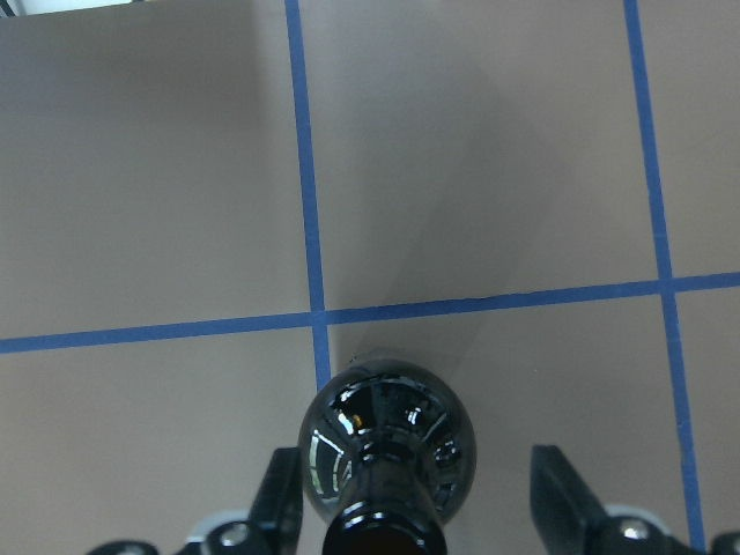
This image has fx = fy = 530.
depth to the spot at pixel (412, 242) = 37 centimeters.
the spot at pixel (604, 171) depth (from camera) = 37 centimeters.
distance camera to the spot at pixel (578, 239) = 37 centimeters.
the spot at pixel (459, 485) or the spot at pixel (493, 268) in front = The spot at pixel (459, 485).
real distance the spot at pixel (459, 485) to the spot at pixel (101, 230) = 30 centimeters.
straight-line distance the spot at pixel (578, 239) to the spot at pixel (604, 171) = 5 centimeters.
